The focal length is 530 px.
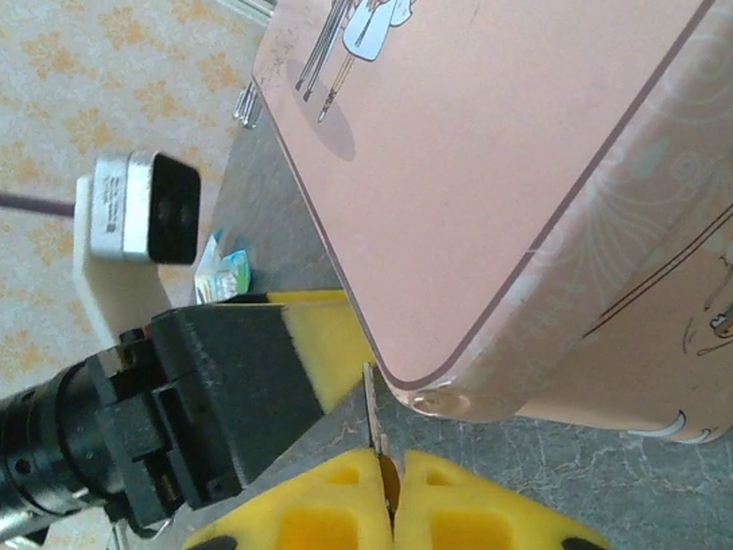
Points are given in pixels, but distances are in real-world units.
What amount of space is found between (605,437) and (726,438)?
33mm

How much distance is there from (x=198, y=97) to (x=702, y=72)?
75.8 centimetres

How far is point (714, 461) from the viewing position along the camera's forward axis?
119mm

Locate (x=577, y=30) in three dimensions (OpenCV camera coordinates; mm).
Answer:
(32, -37, 79)

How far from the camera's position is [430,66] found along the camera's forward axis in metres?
0.114

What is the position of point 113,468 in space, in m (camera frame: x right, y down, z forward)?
(-0.091, 0.070, 0.194)

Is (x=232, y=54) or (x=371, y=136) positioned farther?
(x=232, y=54)

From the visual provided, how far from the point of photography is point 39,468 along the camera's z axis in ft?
0.649

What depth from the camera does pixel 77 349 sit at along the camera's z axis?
666mm

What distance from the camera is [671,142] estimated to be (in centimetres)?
6.5

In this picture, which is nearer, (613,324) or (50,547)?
(613,324)

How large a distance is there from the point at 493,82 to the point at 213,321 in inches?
4.34

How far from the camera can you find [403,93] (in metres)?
0.122

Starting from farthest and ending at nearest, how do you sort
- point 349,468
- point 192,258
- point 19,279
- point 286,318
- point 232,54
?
point 232,54, point 19,279, point 192,258, point 286,318, point 349,468

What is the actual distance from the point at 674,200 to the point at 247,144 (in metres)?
0.582

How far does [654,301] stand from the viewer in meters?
0.087

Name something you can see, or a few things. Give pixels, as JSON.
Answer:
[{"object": "key", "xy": [372, 414]}]

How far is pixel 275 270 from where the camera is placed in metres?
0.418
